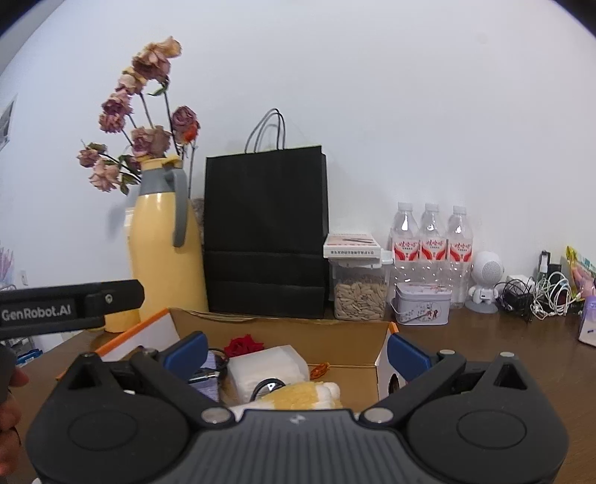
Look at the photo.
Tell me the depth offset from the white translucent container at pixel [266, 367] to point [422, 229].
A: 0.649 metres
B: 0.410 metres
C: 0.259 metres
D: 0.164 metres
C
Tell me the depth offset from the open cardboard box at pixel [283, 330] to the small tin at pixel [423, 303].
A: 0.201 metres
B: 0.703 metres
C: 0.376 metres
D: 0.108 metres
D
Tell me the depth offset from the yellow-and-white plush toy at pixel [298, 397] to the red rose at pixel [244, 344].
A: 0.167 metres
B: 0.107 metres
A
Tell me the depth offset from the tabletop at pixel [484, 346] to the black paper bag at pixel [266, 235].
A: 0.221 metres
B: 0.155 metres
B
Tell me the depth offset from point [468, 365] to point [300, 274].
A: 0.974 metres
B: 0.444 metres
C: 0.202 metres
B
